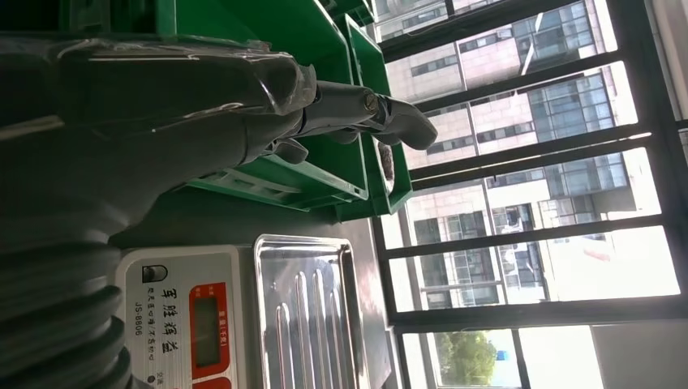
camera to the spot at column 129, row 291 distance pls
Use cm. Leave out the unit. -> 22
